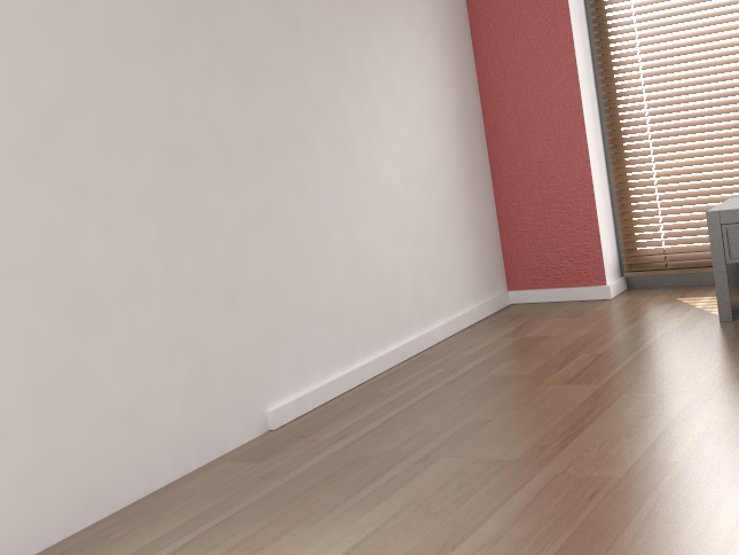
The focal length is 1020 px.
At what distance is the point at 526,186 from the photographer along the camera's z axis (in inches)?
187

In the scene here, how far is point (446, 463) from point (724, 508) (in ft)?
2.59

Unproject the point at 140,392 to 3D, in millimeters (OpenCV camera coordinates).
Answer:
(-640, 320, 2875)

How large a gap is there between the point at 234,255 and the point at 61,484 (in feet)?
3.01

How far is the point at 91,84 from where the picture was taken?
2773 millimetres

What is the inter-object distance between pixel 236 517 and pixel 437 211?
208 centimetres

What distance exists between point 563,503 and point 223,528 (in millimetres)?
825

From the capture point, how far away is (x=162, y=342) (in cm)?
295

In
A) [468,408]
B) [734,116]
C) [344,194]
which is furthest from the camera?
[734,116]

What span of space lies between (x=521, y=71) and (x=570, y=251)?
2.83 ft

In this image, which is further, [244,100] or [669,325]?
[669,325]

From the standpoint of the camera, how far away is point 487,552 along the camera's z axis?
2142 mm

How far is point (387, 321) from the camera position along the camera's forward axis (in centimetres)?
398

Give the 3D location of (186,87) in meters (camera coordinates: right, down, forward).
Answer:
(-0.56, -0.58, 3.09)

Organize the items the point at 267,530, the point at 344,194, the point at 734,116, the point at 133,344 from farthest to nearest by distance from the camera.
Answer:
the point at 734,116 > the point at 344,194 > the point at 133,344 > the point at 267,530

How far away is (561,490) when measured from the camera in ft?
7.93

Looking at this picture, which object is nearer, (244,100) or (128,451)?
(128,451)

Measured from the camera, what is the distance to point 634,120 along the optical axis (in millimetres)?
4605

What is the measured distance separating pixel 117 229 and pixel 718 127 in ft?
9.11

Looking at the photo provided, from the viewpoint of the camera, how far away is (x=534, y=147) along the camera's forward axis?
4.68 meters

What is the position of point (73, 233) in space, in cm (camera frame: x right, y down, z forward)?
(-78, -12, 270)

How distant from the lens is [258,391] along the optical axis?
3.30m

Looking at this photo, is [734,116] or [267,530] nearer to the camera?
[267,530]
